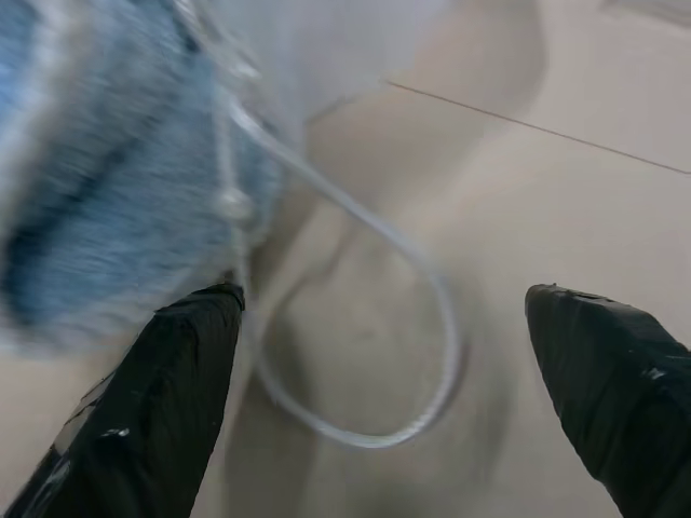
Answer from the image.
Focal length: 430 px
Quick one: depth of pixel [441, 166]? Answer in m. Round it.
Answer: about 0.16 m
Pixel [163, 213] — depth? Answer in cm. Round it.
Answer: about 8 cm
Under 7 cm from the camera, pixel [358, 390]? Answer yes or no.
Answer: no
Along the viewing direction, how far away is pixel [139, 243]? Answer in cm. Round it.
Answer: about 8 cm
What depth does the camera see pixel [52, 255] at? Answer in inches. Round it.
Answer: about 3 in
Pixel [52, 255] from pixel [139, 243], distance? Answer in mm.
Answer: about 15 mm
